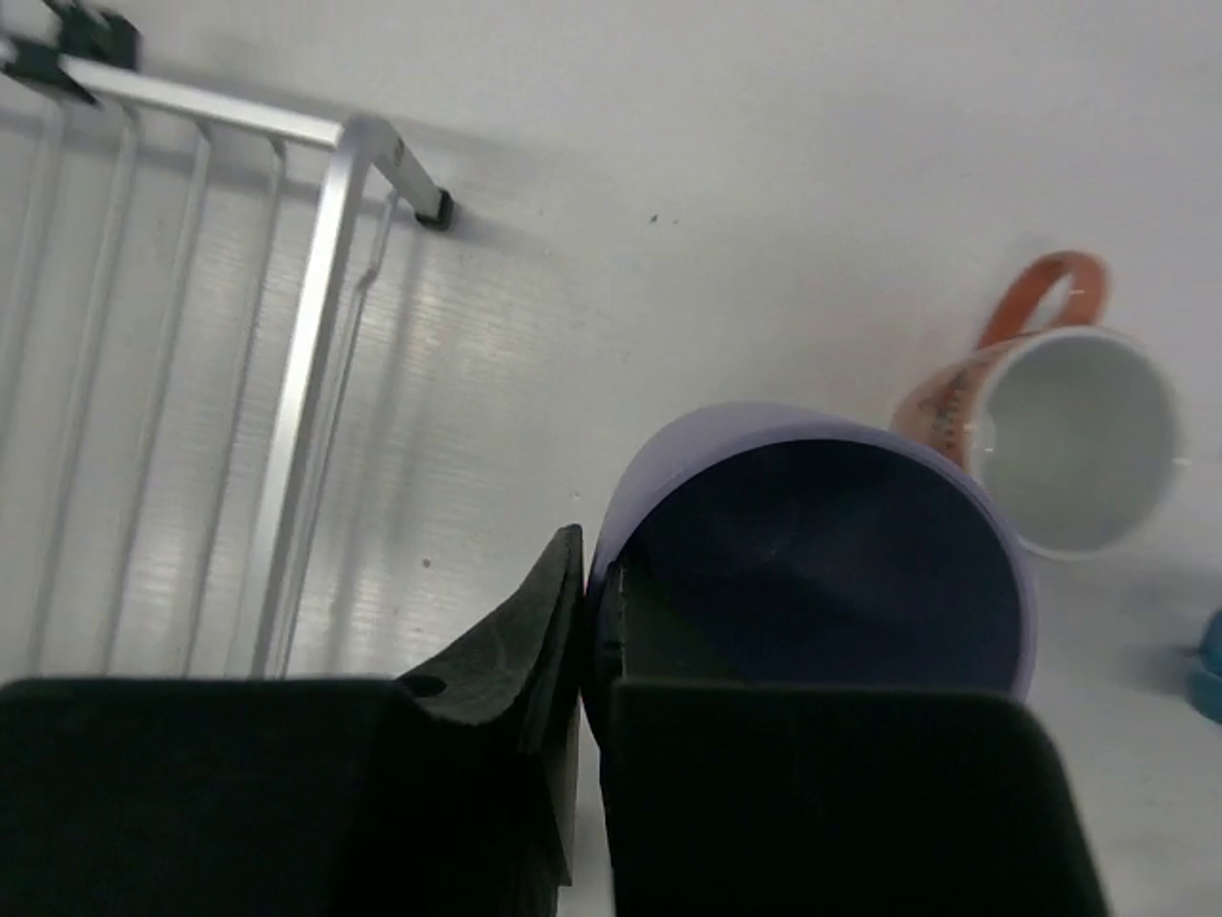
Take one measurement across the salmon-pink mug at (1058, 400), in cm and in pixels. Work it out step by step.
True size ≈ 8.6 cm
Opposite edges: (983, 331), (1163, 496)
Apparent size = √((1163 - 983)² + (496 - 331)²) = 244 px
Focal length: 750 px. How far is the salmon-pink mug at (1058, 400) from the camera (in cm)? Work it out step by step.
Depth = focal length · true size / apparent size = 750 · 8.6 / 244 = 26.4 cm
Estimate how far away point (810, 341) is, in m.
0.30
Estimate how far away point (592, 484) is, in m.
0.30
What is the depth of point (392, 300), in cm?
29.0
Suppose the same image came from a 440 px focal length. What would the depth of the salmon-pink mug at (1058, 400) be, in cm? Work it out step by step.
Depth = focal length · true size / apparent size = 440 · 8.6 / 244 = 15.5 cm
